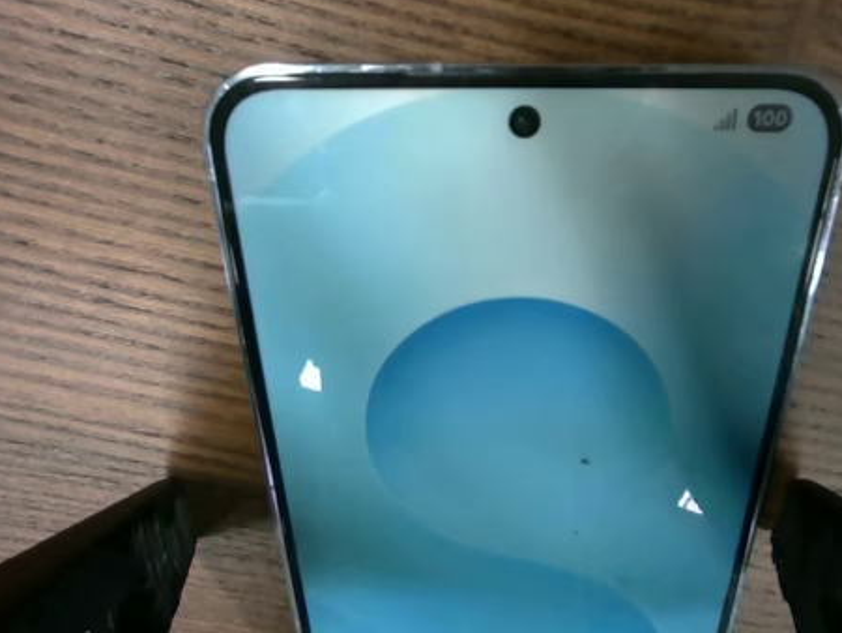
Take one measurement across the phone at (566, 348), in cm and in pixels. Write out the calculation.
Physical span ≈ 7.3 cm
Edge pixels: (244, 348), (798, 348)
Span in pixels = 798 - 244 = 554 px
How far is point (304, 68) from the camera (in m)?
0.071
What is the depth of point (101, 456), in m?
0.094
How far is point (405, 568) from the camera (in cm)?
9.6
